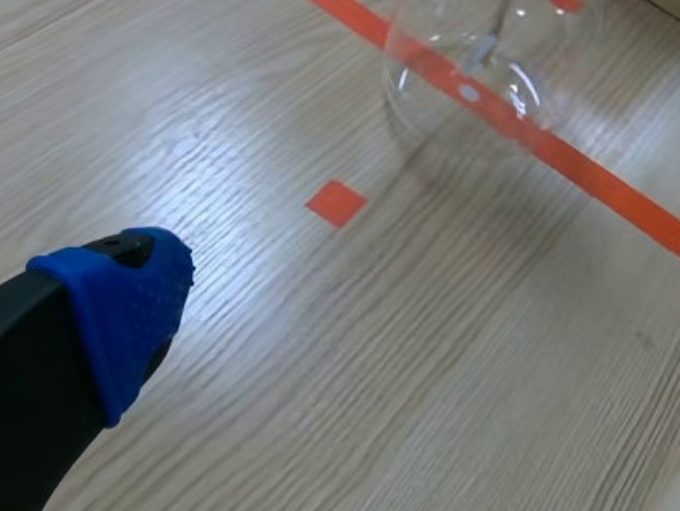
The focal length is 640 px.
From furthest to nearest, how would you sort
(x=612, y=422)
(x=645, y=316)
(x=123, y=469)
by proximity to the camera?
1. (x=645, y=316)
2. (x=612, y=422)
3. (x=123, y=469)

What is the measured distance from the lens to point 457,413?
0.243 meters

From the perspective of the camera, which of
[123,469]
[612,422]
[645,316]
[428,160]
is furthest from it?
[428,160]

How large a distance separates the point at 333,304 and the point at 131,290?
6.57 inches

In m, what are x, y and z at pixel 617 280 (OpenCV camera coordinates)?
(0.126, 0.011, 0.279)

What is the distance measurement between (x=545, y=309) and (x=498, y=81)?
101mm

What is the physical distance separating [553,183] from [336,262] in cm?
11.6

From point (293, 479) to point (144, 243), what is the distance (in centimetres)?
15.0

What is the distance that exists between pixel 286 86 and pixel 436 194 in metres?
0.093

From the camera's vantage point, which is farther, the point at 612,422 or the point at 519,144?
the point at 519,144

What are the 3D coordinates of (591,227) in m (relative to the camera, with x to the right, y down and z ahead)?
(0.119, -0.013, 0.291)

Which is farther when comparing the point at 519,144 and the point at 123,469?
the point at 519,144

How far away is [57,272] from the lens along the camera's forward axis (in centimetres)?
8.7

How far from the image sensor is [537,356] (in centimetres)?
25.7

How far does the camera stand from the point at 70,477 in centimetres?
22.0

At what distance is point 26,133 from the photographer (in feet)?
0.938

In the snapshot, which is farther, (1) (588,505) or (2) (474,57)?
(2) (474,57)

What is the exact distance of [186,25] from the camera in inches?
12.89

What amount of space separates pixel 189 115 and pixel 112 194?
0.174ft

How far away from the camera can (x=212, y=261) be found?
264mm

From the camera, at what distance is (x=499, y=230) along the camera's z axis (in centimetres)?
28.5

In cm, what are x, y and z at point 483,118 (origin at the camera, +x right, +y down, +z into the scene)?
(6.6, -6.3, 28.6)

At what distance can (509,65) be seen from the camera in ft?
0.865
